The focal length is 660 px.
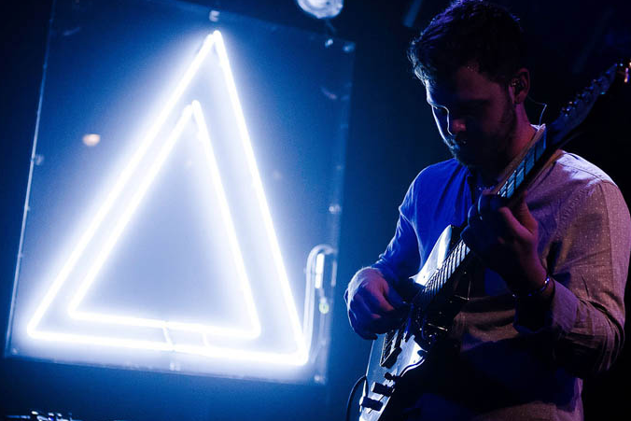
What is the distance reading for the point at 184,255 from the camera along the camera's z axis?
3566 millimetres

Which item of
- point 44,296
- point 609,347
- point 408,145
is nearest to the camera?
point 609,347

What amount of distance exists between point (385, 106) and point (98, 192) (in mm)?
1737

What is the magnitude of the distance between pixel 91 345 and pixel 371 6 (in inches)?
99.7

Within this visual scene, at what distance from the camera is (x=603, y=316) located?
1.45 meters

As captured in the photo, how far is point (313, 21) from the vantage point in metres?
4.01

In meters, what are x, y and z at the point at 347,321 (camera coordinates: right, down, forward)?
(0.18, 0.63, 3.76)

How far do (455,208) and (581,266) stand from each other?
570 mm

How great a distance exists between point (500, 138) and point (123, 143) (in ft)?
7.79

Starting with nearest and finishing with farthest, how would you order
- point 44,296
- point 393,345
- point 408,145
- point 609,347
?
1. point 609,347
2. point 393,345
3. point 44,296
4. point 408,145

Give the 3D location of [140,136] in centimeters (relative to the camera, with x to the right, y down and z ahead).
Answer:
(-95, -40, 363)

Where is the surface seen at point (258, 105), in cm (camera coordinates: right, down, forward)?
(-33, -61, 386)

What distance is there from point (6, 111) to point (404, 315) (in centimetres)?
247

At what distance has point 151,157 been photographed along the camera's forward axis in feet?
11.8

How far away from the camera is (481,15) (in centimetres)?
205

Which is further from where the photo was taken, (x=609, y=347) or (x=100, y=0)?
(x=100, y=0)

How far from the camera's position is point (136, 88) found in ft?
12.0

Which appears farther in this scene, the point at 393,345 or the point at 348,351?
the point at 348,351

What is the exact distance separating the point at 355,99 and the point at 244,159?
0.79 meters

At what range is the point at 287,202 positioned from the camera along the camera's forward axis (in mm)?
3802

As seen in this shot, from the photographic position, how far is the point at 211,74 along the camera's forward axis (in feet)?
12.4

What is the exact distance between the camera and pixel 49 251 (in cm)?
341

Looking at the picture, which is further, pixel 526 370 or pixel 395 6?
pixel 395 6
